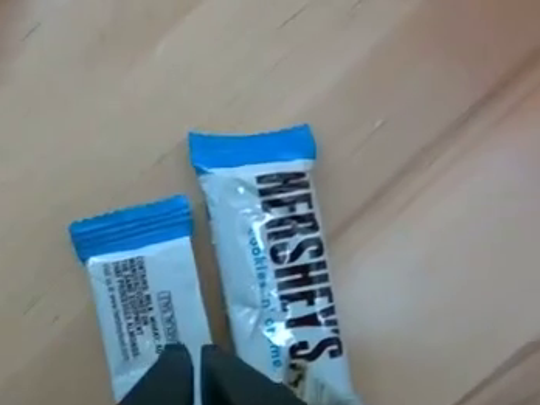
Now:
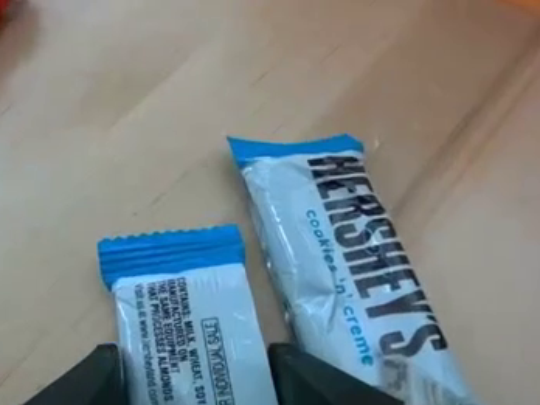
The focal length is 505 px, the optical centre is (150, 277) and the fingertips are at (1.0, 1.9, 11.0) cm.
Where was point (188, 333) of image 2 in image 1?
[148, 304]
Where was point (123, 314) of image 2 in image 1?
[96, 287]
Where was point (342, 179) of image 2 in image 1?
[285, 197]
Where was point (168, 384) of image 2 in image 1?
[135, 344]
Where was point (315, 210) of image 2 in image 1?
[256, 228]
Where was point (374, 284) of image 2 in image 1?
[295, 299]
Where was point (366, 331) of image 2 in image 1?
[281, 339]
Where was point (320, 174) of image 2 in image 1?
[265, 192]
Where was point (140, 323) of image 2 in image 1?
[110, 297]
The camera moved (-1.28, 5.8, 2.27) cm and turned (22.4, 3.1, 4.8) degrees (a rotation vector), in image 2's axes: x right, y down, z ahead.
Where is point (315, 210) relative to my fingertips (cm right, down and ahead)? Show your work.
Same point in image 1: (256, 228)
Lens distortion: small
Without the rotation = (256, 228) rotated by (-22.4, -3.1, -4.8) degrees = (235, 421)
Parallax in y = 421 - 210 = 211 px
Pixels from centre = 421 - 277 = 144 px
Depth = (focal length · move down - pixels from centre · move ahead) / parallax = (505 · 5.8 - 144 · 2.27) / 211 = (2929 - 326.88) / 211 = 2602.12 / 211 = 12.3 cm
Right of the camera = (x - centre x) · depth / focal length = (315 - 150) · 12.3 / 505 = 4.0 cm
Down from the camera = (y - centre y) · depth / focal length = (210 - 277) · 12.3 / 505 = -1.6 cm
Offset = (right, down, depth) - fingertips = (4.0, -1.6, 12.3) - (1.0, 1.9, 11.0) = (3.0, -3.5, 1.3) cm
If I closed now, would that point be between the fingertips? no
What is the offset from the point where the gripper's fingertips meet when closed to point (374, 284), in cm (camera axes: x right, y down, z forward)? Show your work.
Same point in image 1: (295, 299)
Lens distortion: small
Without the rotation = (295, 299) rotated by (-22.4, -3.1, -4.8) degrees = (288, 496)
Parallax in y = 496 - 284 = 212 px
Pixels from centre = 496 - 277 = 219 px
Depth = (focal length · move down - pixels from centre · move ahead) / parallax = (505 · 5.8 - 219 · 2.27) / 212 = (2929 - 497.13) / 212 = 2431.87 / 212 = 11.5 cm
Right of the camera = (x - centre x) · depth / focal length = (374 - 150) · 11.5 / 505 = 5.1 cm
Down from the camera = (y - centre y) · depth / focal length = (284 - 277) · 11.5 / 505 = 0.2 cm
Offset = (right, down, depth) - fingertips = (5.1, 0.2, 11.5) - (1.0, 1.9, 11.0) = (4.1, -1.7, 0.5) cm
If I closed now, would that point be between the fingertips? maybe
